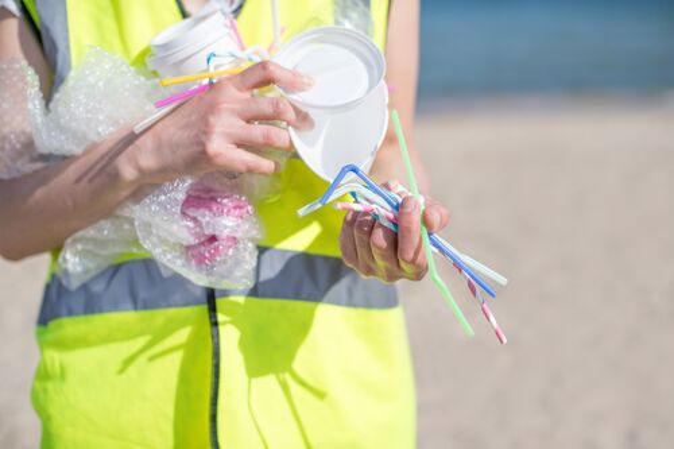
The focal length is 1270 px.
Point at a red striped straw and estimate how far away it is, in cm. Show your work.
Position in the image: (460, 271)
Opposite edges: (336, 202), (507, 339)
Size in the image = √((507 - 336)² + (339 - 202)²) = 219 px
True size ≈ 18.6 cm
Distance = focal length · true size / size in the image = 1270 · 18.6 / 219 = 107.9 cm
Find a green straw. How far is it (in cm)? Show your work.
Position in the image: (426, 233)
Opposite edges: (391, 112), (469, 336)
Size in the image = √((469 - 391)² + (336 - 112)²) = 237 px
True size ≈ 19.6 cm
Distance = focal length · true size / size in the image = 1270 · 19.6 / 237 = 105.0 cm
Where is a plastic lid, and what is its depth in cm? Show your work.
Position in the image: (333, 66)
Opposite edges: (274, 58), (383, 73)
Size in the image = √((383 - 274)² + (73 - 58)²) = 110 px
True size ≈ 10.1 cm
Distance = focal length · true size / size in the image = 1270 · 10.1 / 110 = 116.6 cm
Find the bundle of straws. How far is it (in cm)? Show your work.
Position in the image: (430, 240)
Opposite edges: (344, 167), (506, 337)
Size in the image = √((506 - 344)² + (337 - 167)²) = 235 px
True size ≈ 20.0 cm
Distance = focal length · true size / size in the image = 1270 · 20.0 / 235 = 108.1 cm
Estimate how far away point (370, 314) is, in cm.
125.3
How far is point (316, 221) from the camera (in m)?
1.244
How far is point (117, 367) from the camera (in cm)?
120.5
